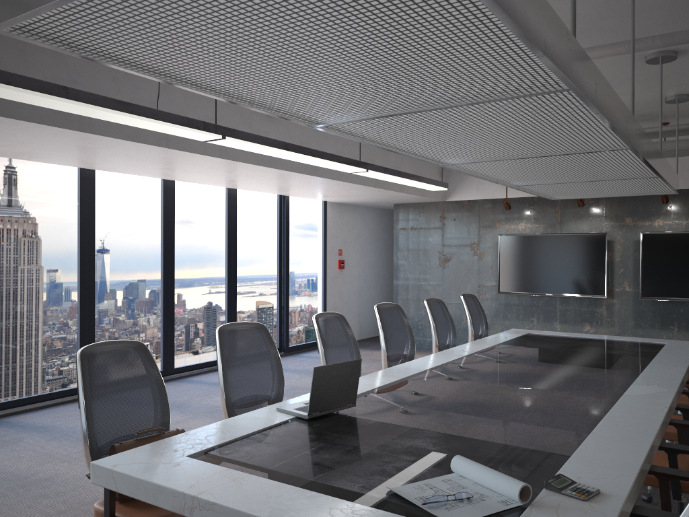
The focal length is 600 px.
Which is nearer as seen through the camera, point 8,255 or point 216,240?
point 8,255

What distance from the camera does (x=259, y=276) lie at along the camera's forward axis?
9153 millimetres

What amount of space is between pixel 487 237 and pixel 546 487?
25.7 feet

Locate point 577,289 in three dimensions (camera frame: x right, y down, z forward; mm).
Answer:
(3465, 455, 8867)

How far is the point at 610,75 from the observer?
18.8ft

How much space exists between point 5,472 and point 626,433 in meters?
4.22

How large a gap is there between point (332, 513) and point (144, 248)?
602cm

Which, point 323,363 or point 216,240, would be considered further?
point 216,240

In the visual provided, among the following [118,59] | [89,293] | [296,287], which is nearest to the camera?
[118,59]

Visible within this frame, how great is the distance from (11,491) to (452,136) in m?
3.73

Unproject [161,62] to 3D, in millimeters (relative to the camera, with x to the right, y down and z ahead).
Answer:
(-675, -722, 2196)

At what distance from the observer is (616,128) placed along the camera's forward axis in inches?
127

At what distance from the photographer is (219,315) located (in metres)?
8.46

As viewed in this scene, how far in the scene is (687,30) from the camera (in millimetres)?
4185

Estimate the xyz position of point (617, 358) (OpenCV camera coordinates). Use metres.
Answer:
(2.30, 0.84, 5.03)

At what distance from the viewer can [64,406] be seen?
248 inches

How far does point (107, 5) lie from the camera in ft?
5.58

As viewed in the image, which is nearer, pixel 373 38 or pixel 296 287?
pixel 373 38

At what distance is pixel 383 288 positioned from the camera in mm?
12177

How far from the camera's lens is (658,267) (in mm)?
8276

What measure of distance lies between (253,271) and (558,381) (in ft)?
18.8

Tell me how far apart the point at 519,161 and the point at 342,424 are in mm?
2495

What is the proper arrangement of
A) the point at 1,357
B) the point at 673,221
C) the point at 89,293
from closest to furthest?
the point at 1,357 → the point at 89,293 → the point at 673,221
